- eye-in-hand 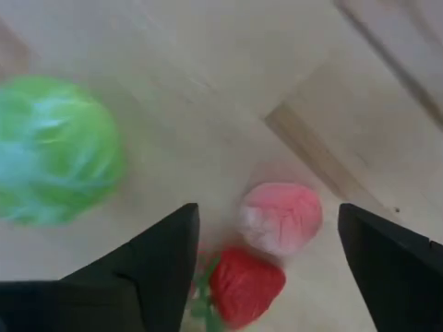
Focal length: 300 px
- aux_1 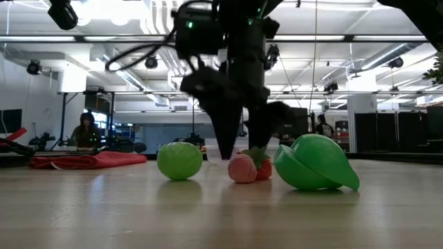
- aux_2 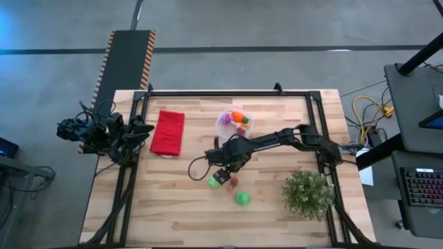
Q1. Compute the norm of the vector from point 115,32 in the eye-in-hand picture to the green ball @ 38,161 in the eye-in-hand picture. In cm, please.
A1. 5.4

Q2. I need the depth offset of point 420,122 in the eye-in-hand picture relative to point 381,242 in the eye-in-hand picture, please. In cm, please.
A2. 2.3

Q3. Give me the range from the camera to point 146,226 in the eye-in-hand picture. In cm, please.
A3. 14.6

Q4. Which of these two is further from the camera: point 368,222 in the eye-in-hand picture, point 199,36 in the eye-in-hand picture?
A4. point 199,36 in the eye-in-hand picture

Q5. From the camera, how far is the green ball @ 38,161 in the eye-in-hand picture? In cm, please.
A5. 9.3

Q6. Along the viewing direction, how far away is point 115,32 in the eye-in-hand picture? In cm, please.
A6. 11.3

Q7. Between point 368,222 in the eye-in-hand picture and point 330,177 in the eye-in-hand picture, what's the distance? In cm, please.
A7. 3.3

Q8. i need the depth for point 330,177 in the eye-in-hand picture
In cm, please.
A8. 11.5

